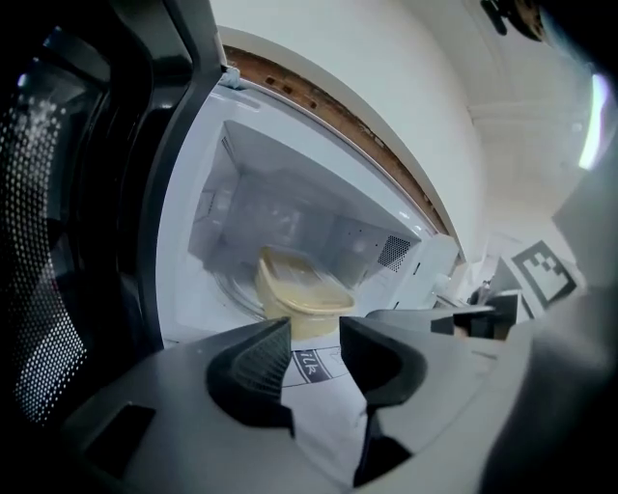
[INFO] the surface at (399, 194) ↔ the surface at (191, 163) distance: 19.3 cm
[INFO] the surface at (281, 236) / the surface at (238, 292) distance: 23.2 cm
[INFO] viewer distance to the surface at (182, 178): 7.0 cm
